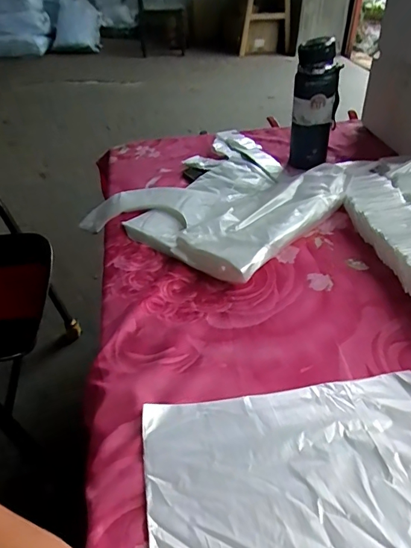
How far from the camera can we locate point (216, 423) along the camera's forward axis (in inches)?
17.78

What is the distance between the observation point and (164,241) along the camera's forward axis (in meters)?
0.71

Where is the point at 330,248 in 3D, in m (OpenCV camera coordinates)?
(0.199, -0.041, 0.684)

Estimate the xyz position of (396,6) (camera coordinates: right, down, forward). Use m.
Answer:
(0.371, -0.519, 0.831)

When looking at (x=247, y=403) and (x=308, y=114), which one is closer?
(x=247, y=403)

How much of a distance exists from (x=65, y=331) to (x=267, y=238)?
3.088 ft

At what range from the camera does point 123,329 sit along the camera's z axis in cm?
56.7

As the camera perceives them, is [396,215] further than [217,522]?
Yes

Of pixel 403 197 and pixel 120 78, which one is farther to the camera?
pixel 120 78

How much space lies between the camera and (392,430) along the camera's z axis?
435 mm

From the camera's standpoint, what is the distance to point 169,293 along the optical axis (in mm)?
619

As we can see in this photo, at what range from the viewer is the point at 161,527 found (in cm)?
37.3

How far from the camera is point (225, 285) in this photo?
2.046 feet

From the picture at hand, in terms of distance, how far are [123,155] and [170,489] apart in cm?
76.0

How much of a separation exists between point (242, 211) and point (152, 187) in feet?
0.77

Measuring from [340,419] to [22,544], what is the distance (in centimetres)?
31.4

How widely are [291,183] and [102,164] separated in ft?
1.72

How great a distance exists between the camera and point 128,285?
641 mm

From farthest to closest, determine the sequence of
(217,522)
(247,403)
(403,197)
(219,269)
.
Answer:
(403,197) > (219,269) > (247,403) > (217,522)

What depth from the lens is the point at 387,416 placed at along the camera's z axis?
44.8 cm

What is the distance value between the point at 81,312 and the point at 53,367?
508mm

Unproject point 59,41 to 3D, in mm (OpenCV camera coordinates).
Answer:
(-601, -961, 1771)

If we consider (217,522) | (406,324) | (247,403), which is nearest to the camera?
(217,522)
